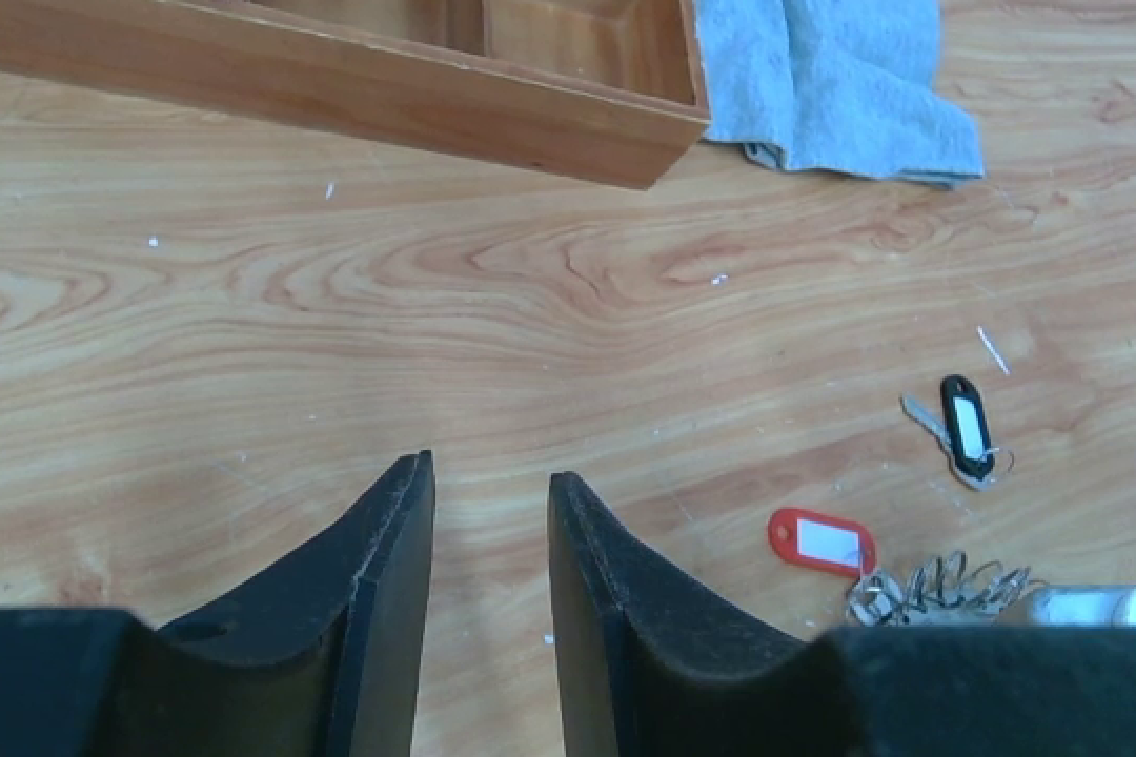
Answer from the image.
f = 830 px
If the wooden compartment tray at pixel (419, 7) were picked up and set down at the red tag, it would have traveled across the image to the right.
The answer for where the red tag is vertically in the image relative to the wooden compartment tray at pixel (419, 7) is down.
Since the wooden compartment tray at pixel (419, 7) won't move, the grey cloth at pixel (817, 1) must go to the left in the image to meet it.
Toward the grey cloth at pixel (817, 1), the red tag must move in the image in this vertical direction: up.
